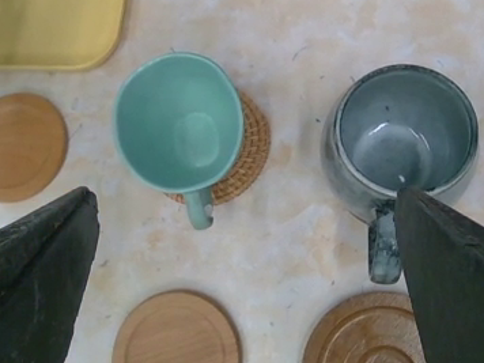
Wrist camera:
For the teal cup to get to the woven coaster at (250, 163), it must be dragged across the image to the right.
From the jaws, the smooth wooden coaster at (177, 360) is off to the left as seen in the photo.
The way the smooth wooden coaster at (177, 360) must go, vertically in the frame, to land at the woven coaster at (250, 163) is up.
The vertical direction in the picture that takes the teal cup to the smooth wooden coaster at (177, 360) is down.
